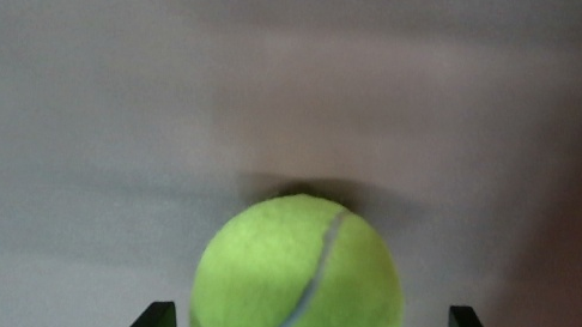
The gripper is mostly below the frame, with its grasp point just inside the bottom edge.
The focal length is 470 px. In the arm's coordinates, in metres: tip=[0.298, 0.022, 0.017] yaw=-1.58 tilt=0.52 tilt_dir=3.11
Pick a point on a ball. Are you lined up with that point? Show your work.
Ball: pixel (297, 304)
Spot straight below the gripper: (319, 255)
Error right in the image: about -0.001 m
Error up in the image: about 0.041 m, after correcting for the viewing angle (in raw pixels, the point is below the landing spot)
Image right, in the arm's axes = (cos(yaw), sin(yaw)) = (cos(-1.58), sin(-1.58)) = (-0.009, -1.000)
Image up, in the arm's axes = (-sin(yaw), cos(yaw)) = (1.000, -0.009)
Move = error right * image right + error up * image up = -0.001 * (-0.009, -1.000) + 0.041 * (1.000, -0.009) = (0.041, 0.001) m
Target = tip + move = (0.298, 0.022) + (0.041, 0.001) = (0.339, 0.023) m
Length of the move = sqrt(0.041^2 + 0.001^2) = 0.041 m
Lined up (within 0.02 m)? 0.041 >= 0.02, so no
